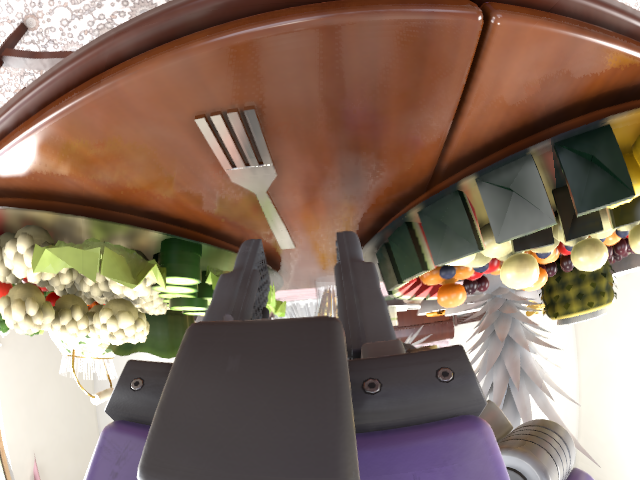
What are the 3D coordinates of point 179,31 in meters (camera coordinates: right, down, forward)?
(-0.043, -0.064, 0.071)

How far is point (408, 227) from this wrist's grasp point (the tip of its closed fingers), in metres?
0.079

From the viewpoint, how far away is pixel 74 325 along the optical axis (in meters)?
0.169

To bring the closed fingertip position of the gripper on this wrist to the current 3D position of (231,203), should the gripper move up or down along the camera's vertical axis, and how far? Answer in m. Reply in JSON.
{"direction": "up", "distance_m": 0.030}

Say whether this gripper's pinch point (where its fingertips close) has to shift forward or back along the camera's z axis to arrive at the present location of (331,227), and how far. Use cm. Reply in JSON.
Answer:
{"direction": "forward", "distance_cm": 5.5}

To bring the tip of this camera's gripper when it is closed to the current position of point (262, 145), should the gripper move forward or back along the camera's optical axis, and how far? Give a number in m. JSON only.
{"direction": "back", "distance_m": 0.045}

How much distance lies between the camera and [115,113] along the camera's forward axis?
0.084 m

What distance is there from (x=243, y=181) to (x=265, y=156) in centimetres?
2.3

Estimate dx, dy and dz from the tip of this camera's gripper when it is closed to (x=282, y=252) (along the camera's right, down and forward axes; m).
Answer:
(-0.023, 0.001, 0.105)

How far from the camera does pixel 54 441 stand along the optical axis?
1764 millimetres

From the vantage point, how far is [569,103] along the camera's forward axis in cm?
8.8

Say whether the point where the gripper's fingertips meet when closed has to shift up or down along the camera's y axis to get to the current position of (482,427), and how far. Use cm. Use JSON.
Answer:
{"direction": "down", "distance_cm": 3.0}

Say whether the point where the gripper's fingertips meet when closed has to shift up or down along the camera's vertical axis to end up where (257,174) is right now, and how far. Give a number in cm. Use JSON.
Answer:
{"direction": "up", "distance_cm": 3.9}

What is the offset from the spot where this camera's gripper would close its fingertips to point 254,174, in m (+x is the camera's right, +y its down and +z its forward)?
(-0.020, -0.039, -0.025)

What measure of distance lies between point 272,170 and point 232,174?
0.72 inches

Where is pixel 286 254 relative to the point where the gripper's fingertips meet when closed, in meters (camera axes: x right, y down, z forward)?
(-0.020, 0.004, 0.112)

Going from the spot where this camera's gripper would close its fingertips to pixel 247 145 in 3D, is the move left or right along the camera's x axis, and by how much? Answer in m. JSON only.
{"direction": "left", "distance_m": 0.019}

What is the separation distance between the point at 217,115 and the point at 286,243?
145 millimetres

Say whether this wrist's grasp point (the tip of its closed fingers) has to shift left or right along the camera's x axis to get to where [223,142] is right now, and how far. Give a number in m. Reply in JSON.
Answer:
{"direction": "left", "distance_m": 0.028}

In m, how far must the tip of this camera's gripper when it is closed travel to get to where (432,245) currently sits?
0.079
